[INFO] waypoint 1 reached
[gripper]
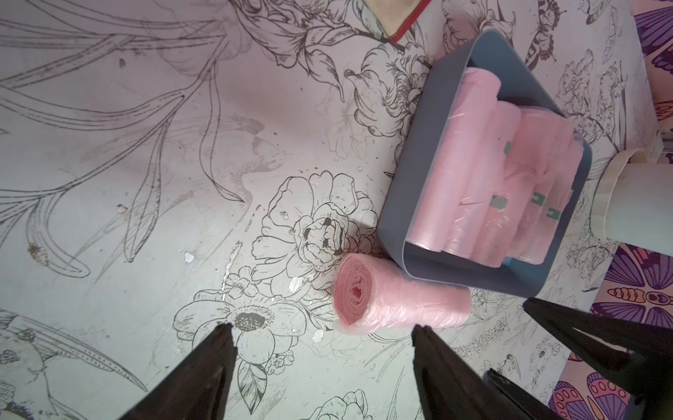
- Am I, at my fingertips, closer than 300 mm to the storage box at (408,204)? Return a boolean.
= true
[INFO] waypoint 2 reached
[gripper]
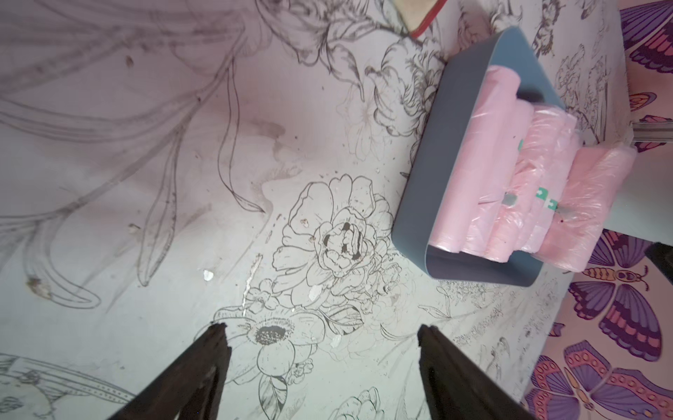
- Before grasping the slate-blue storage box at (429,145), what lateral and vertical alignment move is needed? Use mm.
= right: 85, up: 42
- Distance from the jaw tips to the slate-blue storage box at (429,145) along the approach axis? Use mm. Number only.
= 132
